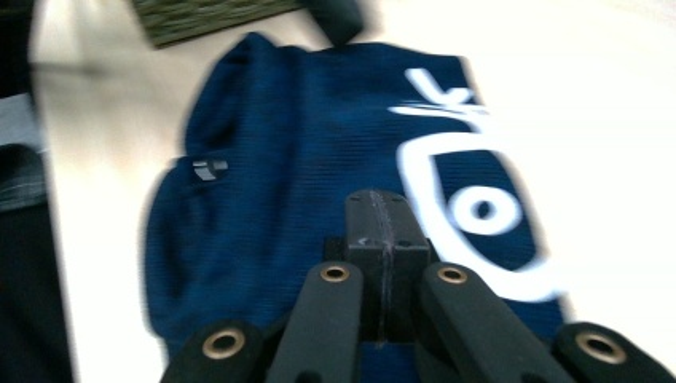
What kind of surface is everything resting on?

A pale, light-coloured tabletop

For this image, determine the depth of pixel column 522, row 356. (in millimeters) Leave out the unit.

51

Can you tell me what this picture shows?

A black gripper is positioned over a crumpled navy blue fabric item with a white printed design, lying on a pale surface.

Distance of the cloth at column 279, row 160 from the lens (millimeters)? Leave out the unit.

205

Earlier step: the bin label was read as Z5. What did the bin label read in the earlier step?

The bin label read Z5.

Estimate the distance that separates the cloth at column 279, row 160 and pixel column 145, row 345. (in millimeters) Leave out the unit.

114

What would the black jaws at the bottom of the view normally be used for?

They are used to grasp and hold objects.

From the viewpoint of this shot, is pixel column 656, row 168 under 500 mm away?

yes

